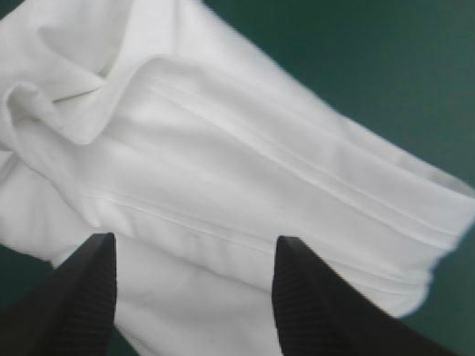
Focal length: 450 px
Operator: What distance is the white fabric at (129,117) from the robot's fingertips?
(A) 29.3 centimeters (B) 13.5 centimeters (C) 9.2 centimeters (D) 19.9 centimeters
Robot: B
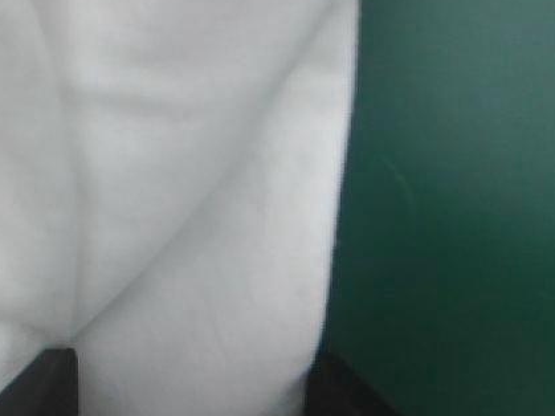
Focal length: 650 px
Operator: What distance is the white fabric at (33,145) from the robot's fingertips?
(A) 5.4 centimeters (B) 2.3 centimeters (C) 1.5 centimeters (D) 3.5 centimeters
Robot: A
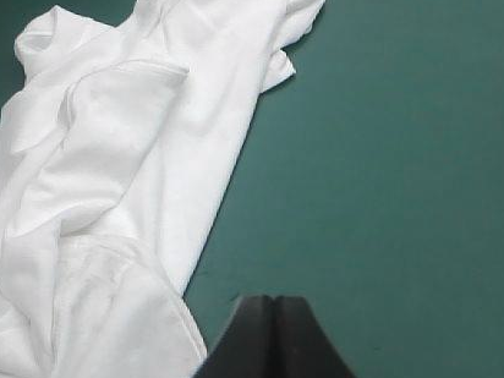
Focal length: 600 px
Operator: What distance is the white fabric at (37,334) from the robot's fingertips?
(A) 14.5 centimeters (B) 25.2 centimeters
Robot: B
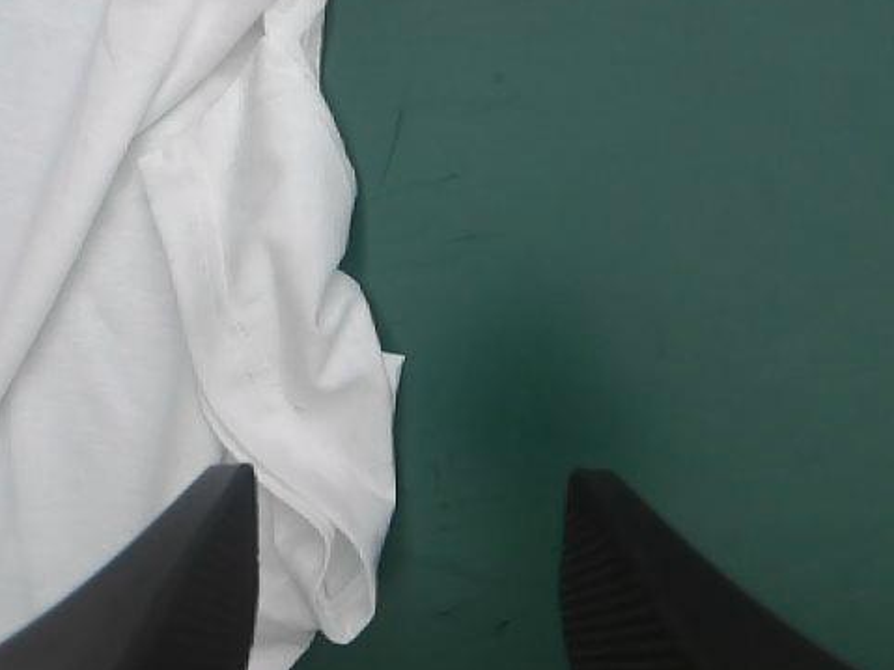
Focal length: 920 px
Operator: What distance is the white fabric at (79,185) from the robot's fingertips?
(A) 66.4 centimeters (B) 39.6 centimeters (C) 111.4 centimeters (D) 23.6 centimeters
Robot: D
